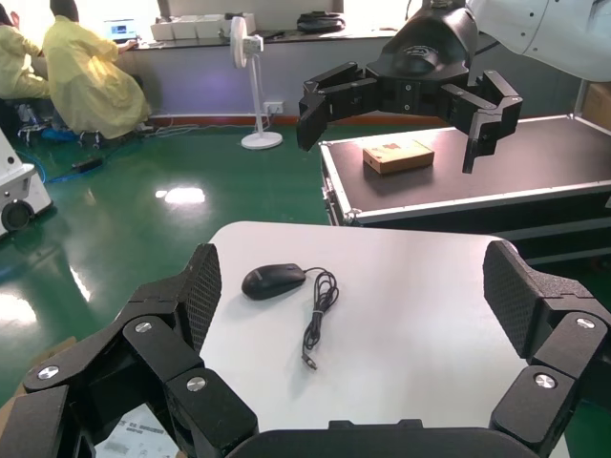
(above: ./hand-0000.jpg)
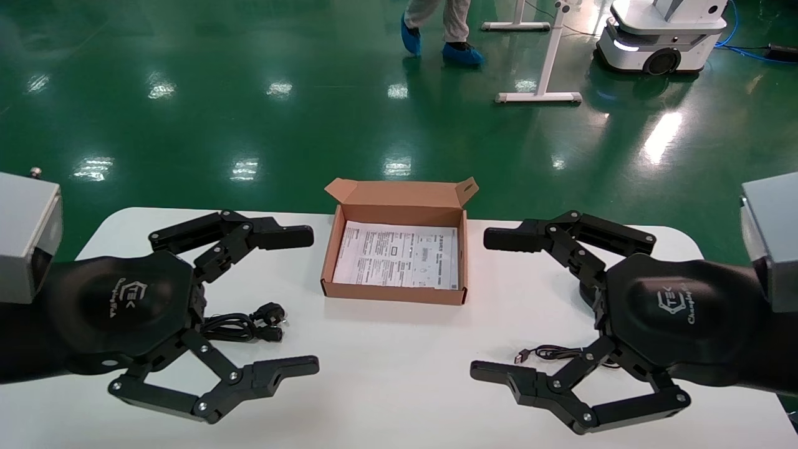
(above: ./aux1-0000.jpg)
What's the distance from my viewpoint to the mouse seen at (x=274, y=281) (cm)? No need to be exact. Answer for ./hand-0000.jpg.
69 cm

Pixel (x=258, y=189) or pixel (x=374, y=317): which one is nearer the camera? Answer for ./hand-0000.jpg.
Pixel (x=374, y=317)

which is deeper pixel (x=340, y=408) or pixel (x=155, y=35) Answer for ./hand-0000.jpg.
Pixel (x=155, y=35)

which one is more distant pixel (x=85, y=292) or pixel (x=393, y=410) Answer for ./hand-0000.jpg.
Pixel (x=85, y=292)

